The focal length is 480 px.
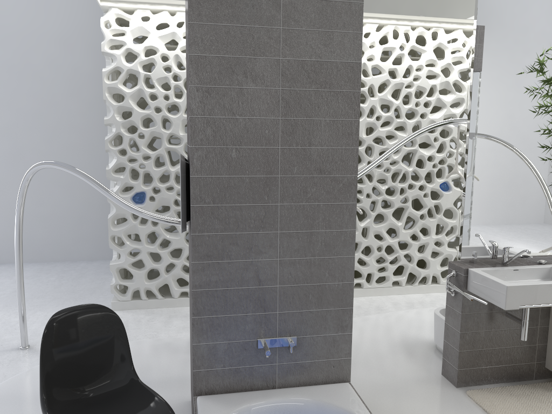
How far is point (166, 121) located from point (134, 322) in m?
2.58

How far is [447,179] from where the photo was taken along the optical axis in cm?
568

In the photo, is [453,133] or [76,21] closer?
[453,133]

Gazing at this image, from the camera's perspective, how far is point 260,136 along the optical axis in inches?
86.5

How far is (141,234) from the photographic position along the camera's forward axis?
16.6 feet

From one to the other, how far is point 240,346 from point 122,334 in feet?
2.07

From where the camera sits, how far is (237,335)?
7.58ft

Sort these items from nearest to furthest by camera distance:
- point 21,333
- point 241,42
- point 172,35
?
1. point 241,42
2. point 21,333
3. point 172,35

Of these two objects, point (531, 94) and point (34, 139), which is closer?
point (531, 94)

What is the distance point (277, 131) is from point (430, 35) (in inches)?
155

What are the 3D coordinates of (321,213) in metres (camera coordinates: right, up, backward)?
(0.22, -0.03, -2.31)

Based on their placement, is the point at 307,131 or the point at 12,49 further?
the point at 12,49

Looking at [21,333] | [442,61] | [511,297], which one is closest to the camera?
[511,297]

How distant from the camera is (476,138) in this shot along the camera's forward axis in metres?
3.20

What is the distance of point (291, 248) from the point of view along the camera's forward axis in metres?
2.30

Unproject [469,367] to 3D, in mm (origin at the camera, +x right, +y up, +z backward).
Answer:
(1332, -1106, -3296)

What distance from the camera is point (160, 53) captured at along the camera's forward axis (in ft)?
15.9

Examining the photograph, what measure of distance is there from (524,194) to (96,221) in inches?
230

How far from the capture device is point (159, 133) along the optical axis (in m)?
4.98

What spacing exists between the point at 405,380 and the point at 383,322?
3.57 feet

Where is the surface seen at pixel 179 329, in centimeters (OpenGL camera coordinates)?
(-94, -119, -465)

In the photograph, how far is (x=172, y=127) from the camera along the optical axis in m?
4.98

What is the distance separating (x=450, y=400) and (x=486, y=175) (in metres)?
1.52
